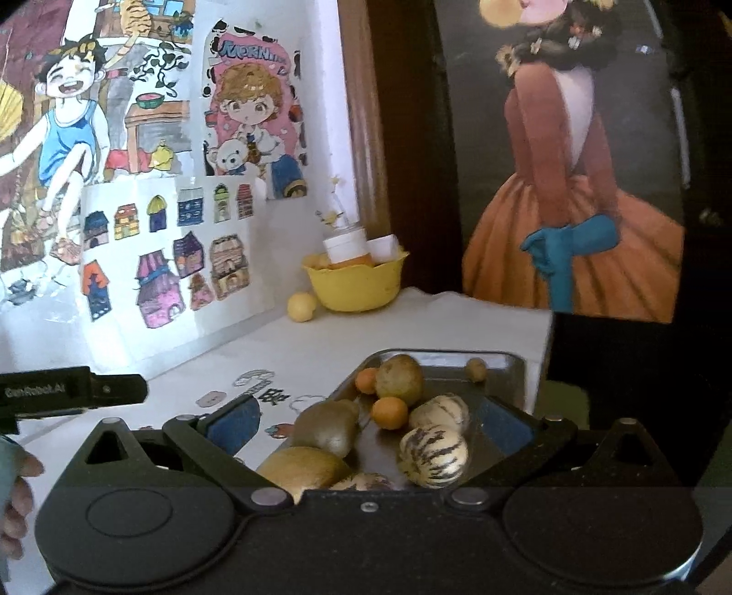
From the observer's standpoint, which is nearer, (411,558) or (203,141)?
(411,558)

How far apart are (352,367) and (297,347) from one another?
0.403 feet

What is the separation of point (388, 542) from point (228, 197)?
59.6 centimetres

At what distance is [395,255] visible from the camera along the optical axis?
67.7cm

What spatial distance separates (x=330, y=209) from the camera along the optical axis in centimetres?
73.1

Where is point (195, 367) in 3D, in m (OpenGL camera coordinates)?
(-0.271, -0.081, -0.483)

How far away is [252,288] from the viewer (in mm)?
604

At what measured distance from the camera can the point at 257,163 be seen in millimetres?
576

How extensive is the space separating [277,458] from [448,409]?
0.468 feet

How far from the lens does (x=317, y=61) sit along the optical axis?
2.127ft

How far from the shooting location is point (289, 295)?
2.260 feet

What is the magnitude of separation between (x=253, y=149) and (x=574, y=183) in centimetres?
70.8

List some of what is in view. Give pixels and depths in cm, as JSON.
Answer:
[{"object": "metal tray", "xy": [514, 366], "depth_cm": 37.6}, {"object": "small orange", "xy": [389, 412], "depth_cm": 31.5}, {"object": "brown fruit", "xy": [327, 428], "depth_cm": 27.1}, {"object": "striped melon", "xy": [433, 455], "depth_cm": 22.3}]

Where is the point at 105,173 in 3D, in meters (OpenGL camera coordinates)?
(-0.367, 0.198, -0.341)

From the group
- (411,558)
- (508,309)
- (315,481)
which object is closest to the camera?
(411,558)

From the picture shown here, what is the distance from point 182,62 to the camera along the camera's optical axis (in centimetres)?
38.8

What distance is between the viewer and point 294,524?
47 millimetres
